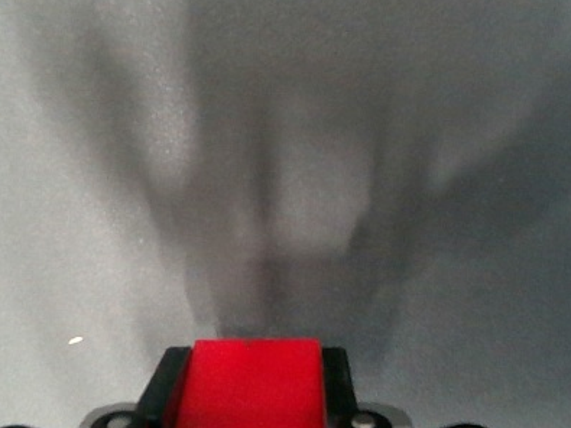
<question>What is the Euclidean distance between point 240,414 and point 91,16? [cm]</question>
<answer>Around 9.4 cm</answer>
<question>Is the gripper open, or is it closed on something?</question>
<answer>It appears to be closed on a red block.</answer>
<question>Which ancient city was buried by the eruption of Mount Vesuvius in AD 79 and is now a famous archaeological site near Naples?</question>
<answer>It was Pompeii.</answer>
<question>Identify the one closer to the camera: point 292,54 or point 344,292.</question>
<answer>Point 292,54</answer>
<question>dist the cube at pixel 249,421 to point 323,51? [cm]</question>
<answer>Around 8.4 cm</answer>
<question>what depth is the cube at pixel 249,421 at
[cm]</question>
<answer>Around 12.6 cm</answer>
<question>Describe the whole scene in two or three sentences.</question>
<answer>A red block with flat sides sits between the black fingers of a gripper at the bottom of the view. Behind it is a plain grey surface with soft, dark shadows spreading across it. A tiny pale speck lies on the surface toward the lower left.</answer>
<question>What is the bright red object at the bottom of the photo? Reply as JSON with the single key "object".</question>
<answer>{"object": "block"}</answer>
